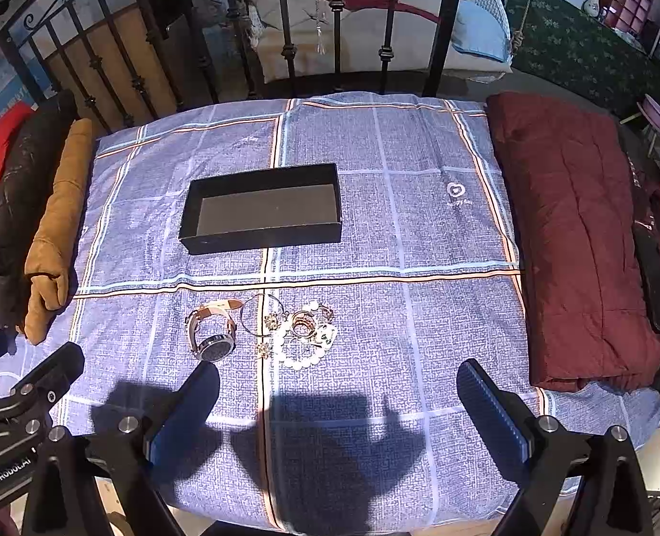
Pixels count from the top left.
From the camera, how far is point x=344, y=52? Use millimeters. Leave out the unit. 913
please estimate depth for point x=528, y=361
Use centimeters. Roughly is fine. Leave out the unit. 27
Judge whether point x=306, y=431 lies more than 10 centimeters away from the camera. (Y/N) Y.
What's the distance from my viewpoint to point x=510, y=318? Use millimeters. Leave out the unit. 297
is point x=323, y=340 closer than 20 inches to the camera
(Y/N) Y.
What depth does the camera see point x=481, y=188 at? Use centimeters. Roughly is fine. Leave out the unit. 38
